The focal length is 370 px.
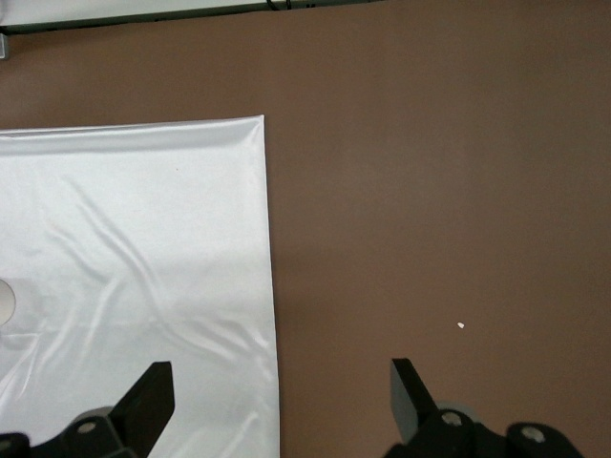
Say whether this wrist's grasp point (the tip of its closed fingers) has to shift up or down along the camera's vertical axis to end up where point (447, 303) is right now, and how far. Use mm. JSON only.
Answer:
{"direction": "down", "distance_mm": 59}

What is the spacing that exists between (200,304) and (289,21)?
0.487 metres

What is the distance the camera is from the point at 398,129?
0.589 m

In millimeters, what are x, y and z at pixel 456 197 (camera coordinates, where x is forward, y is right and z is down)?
(588, 238, -54)

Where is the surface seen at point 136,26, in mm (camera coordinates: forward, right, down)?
(606, -285, -339)

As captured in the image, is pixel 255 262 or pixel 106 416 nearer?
pixel 106 416

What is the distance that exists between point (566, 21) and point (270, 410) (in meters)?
0.782

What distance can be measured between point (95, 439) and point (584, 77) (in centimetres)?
73.8

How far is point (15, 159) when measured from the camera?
62.5cm

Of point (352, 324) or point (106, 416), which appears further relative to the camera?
point (352, 324)

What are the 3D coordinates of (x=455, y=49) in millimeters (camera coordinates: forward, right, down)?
(578, 233, -287)

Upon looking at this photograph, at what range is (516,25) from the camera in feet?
1.875

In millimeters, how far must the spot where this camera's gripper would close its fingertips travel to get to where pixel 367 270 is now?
451

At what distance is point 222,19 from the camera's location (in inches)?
23.53

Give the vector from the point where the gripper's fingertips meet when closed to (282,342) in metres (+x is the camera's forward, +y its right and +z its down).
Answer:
(0.452, -0.032, 0.126)

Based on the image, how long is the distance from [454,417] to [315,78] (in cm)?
57.4

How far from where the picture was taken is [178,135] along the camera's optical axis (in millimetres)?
608

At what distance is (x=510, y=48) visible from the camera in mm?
573

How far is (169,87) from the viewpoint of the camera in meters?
0.607

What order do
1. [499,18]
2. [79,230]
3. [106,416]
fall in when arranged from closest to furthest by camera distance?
[106,416] < [499,18] < [79,230]

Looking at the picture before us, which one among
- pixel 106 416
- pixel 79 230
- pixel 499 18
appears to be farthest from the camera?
pixel 79 230

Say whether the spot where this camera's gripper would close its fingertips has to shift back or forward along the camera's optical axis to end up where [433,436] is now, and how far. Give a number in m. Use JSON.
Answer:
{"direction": "back", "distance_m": 0.067}

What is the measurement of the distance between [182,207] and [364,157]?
0.309 meters

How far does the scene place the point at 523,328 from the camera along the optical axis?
1.940ft

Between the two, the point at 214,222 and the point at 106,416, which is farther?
the point at 214,222

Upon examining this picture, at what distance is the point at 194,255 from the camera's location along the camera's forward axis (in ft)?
2.022

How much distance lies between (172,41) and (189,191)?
248 millimetres
